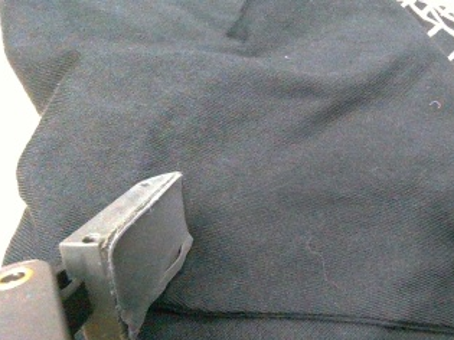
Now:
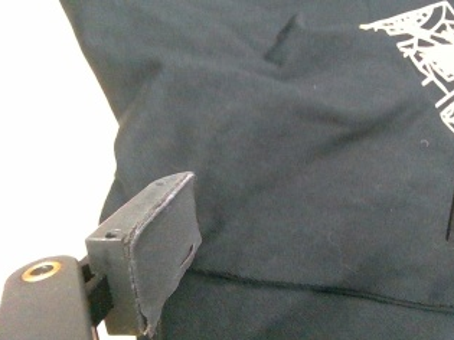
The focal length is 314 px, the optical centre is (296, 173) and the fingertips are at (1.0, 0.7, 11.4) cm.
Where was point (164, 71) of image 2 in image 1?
[82, 64]
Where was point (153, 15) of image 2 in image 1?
[92, 6]
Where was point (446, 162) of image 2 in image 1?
out of view
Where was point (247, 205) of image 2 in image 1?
[201, 213]
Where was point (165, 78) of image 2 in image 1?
[82, 72]
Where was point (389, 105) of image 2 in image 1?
[382, 63]
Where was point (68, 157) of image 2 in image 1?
out of view
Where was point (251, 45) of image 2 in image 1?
[211, 23]
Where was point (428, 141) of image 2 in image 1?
[441, 102]
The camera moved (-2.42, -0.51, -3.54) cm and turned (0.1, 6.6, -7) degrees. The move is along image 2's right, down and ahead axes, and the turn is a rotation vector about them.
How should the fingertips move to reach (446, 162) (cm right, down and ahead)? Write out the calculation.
Same point in image 1: out of view, so can't triangulate
Estimated depth ≈ 16.0 cm
Right of the camera = (x - centre x) × depth / focal length = (446 - 296) × 16.0 / 314 = 7.6 cm
Down from the camera = (y - centre y) × depth / focal length = (162 - 173) × 16.0 / 314 = -0.6 cm
From the fingertips = (right, down, depth) - fingertips = (7.6, -0.6, 16.0) - (1.0, 0.7, 11.4) = (6.6, -1.3, 4.6) cm
Between the fingers? no
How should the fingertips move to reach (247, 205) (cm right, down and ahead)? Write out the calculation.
Same point in image 1: (201, 213)
Lens distortion: small
Corrected for the turn = (201, 213) rotated by (-0.1, -6.6, 7) degrees = (155, 201)
Shift in x = 155 - 247 = -92 px
Pixels from centre = 155 - 296 = -141 px
Depth = (focal length × move right - pixels from centre × move ahead) / shift = (314 × (-2.42) - (-141) × (-3.54)) / (-92) = (-759.88 - 499.14) / (-92) = -1259.02 / (-92) = 13.7 cm
Right of the camera = (x - centre x) × depth / focal length = (247 - 296) × 13.7 / 314 = -2.1 cm
Down from the camera = (y - centre y) × depth / focal length = (205 - 173) × 13.7 / 314 = 1.4 cm
From the fingertips = (right, down, depth) - fingertips = (-2.1, 1.4, 13.7) - (1.0, 0.7, 11.4) = (-3.1, 0.7, 2.3) cm
Between the fingers? no
